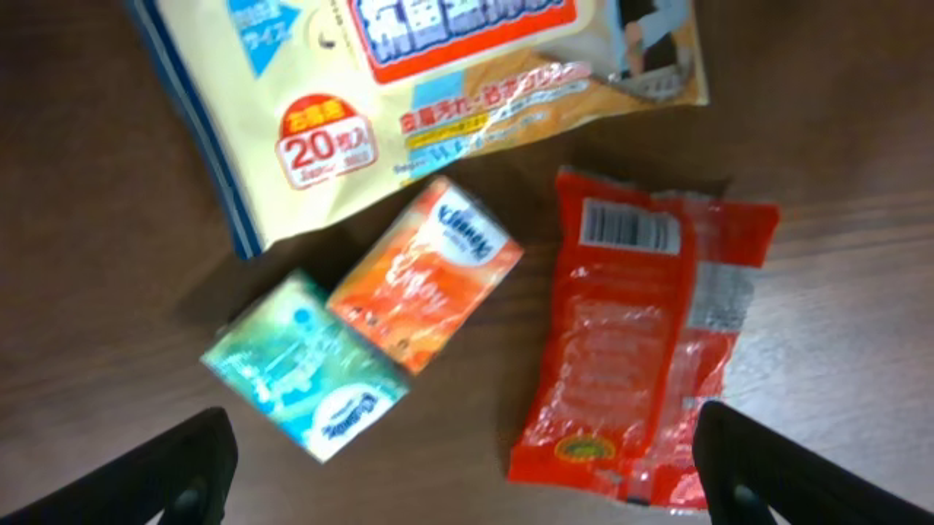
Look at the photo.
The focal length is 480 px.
- Could you estimate the x, y, z coordinates of the red snack packet relative to the camera? I'd like them in centimeters, and the axes are x right, y down, z forward.
= (8.0, 3.7, 21.7)
